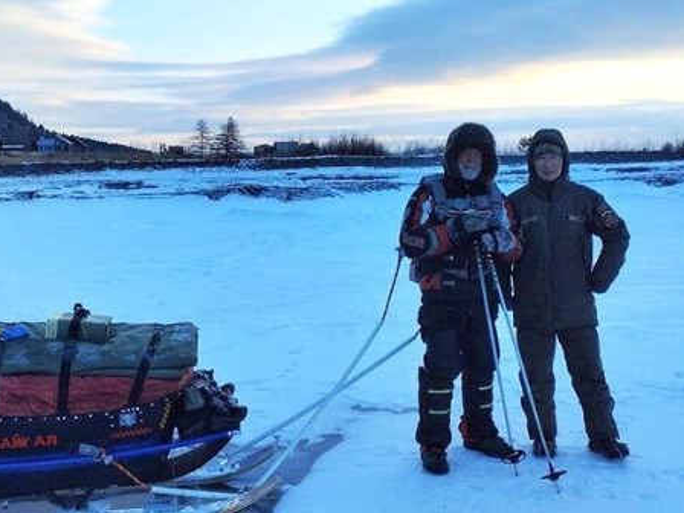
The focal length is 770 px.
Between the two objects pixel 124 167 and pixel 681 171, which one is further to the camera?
pixel 124 167

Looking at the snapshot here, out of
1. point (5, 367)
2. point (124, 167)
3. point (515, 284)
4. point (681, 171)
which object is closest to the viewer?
point (5, 367)

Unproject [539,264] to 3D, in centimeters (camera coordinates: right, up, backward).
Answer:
(126, -5, -493)

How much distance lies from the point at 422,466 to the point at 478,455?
16.1 inches

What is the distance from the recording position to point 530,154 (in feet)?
16.2

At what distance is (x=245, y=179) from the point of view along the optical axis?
1088 inches

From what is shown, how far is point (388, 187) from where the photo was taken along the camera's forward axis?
24.9m

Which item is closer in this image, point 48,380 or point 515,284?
point 48,380

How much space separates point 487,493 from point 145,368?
2.08 meters

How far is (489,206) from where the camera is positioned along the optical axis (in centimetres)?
480

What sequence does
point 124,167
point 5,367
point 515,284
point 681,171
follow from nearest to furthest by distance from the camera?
point 5,367, point 515,284, point 681,171, point 124,167

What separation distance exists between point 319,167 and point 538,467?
2826 cm

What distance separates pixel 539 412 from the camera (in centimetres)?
504

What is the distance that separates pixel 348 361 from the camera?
7859 mm

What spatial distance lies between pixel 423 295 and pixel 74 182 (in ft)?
78.1

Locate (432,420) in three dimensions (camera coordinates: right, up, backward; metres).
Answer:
(0.56, -1.02, -4.85)

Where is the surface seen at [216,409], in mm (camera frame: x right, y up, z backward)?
(-747, -907, -4617)

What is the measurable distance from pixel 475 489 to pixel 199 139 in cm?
6863

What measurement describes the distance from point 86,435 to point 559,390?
3.88 meters

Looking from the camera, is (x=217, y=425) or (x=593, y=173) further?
(x=593, y=173)

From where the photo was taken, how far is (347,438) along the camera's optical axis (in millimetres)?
5600

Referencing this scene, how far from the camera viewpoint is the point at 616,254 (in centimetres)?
480

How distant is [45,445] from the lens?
430 cm
